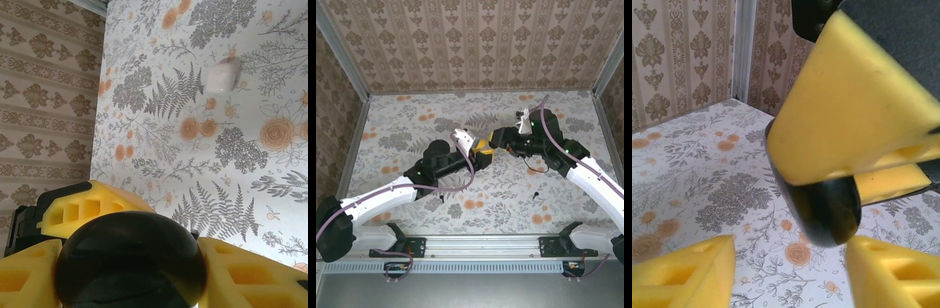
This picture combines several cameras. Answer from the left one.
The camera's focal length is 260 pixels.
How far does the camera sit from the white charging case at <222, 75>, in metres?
around 0.373 metres
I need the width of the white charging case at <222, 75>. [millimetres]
around 39 millimetres
